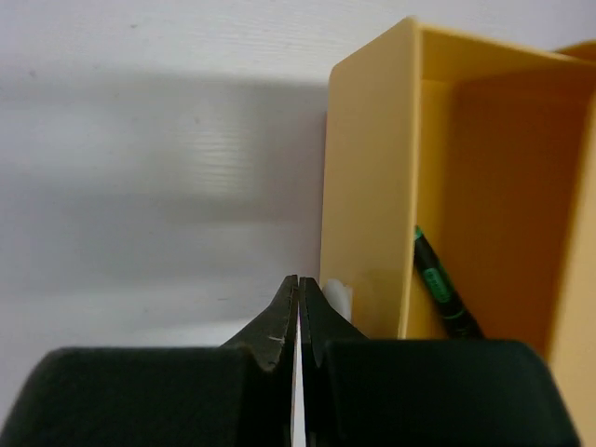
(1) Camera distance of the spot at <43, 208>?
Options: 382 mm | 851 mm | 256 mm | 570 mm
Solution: 256 mm
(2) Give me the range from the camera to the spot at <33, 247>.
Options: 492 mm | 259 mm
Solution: 259 mm
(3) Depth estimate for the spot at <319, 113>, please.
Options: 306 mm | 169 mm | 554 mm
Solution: 306 mm
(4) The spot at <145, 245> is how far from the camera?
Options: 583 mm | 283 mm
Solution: 283 mm
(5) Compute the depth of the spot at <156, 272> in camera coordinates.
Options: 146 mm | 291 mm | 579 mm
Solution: 291 mm
